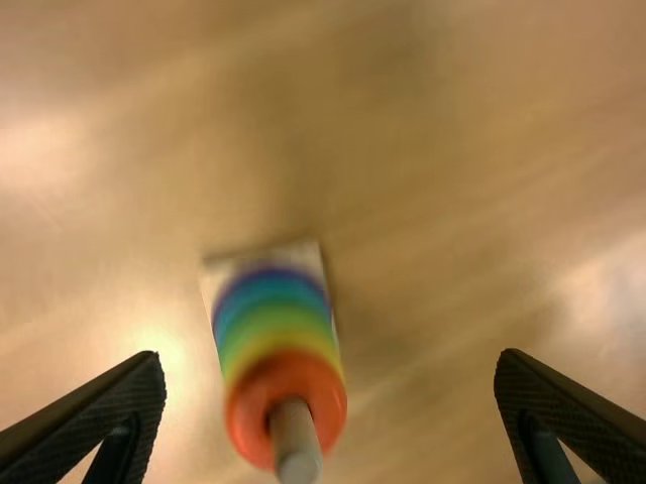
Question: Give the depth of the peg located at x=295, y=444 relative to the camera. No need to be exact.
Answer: Its depth is about 12 centimetres.

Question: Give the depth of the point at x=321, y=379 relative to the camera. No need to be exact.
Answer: Its depth is about 15 centimetres.

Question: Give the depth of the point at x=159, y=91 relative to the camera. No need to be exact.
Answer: Its depth is about 27 centimetres.

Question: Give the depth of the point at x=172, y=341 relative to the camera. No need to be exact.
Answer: Its depth is about 28 centimetres.

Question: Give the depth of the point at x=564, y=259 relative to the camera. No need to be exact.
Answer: Its depth is about 34 centimetres.

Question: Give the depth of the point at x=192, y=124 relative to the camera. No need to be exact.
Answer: Its depth is about 27 centimetres.

